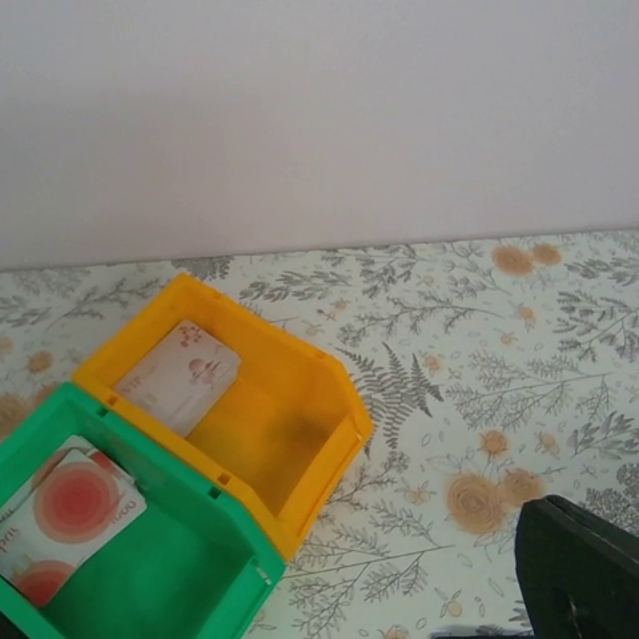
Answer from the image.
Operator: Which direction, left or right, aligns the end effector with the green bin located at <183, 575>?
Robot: left
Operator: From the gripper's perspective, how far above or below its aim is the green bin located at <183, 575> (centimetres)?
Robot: 24.7 down
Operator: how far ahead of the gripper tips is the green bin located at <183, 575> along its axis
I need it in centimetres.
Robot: 20.4
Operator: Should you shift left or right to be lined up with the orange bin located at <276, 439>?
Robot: right
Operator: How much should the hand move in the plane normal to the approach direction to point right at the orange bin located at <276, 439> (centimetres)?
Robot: 2.4 right, 20.2 down
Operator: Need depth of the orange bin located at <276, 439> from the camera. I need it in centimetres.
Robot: 44.6
